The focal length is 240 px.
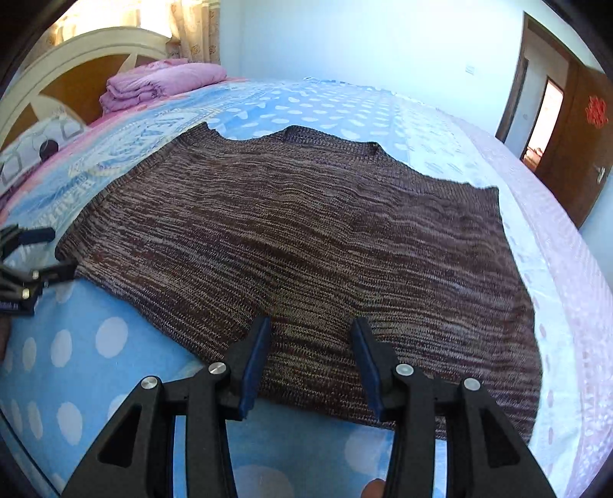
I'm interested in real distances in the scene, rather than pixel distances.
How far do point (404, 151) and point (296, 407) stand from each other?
0.34 m

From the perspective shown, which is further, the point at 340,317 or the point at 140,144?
the point at 140,144

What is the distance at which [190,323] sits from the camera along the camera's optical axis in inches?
4.43

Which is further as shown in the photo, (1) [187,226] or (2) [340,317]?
(1) [187,226]

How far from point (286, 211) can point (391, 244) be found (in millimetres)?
79

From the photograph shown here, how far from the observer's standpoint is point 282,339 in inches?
4.39

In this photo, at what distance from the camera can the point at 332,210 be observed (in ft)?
0.57

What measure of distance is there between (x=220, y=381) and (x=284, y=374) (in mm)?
40

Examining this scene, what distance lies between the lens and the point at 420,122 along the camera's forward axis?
48.0cm

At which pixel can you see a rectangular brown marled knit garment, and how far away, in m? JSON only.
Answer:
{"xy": [306, 244], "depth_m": 0.152}

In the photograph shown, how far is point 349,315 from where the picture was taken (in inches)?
4.82

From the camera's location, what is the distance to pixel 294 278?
5.29 inches

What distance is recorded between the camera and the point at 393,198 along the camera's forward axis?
19.6 centimetres

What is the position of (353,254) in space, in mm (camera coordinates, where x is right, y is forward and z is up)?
(28, 150, 5)

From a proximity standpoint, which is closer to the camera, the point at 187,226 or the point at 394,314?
the point at 394,314

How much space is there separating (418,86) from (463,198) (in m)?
2.04

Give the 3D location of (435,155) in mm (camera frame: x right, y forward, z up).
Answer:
(205, 315, 175)

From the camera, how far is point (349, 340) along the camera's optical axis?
113 millimetres
